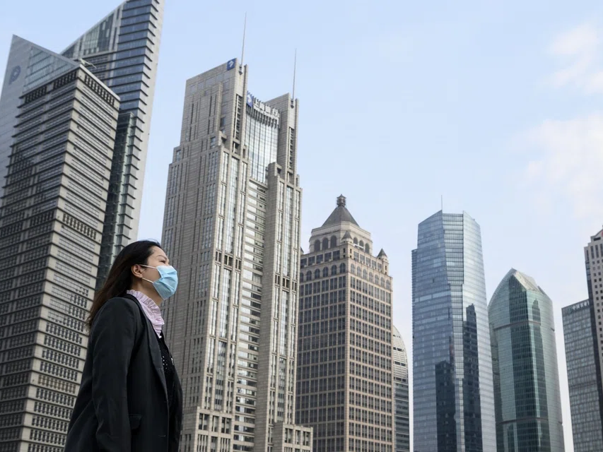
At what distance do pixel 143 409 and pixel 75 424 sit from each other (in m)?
0.49

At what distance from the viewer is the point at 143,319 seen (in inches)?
231

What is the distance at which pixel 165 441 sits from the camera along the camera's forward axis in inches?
219

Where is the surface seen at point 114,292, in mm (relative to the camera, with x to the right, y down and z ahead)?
(-1590, 561, 6232)

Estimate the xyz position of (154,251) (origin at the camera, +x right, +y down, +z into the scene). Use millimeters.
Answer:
(-1305, 223, 6510)

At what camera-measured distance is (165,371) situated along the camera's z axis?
5933 millimetres

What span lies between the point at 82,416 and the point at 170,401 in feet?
2.45

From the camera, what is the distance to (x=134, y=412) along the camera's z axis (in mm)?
5399

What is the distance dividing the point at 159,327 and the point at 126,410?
3.34 feet

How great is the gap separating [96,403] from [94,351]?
454 millimetres

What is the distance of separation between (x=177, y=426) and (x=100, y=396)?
2.80 feet

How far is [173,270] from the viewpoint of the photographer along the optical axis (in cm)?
628

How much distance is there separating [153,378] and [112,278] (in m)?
1.10

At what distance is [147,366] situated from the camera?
5.57 metres

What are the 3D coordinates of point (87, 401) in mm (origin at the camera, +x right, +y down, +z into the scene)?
(-1592, 1306, 5459)

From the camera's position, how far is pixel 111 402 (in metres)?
5.15

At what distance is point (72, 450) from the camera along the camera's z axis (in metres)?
5.14

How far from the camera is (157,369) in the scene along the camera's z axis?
5628 mm
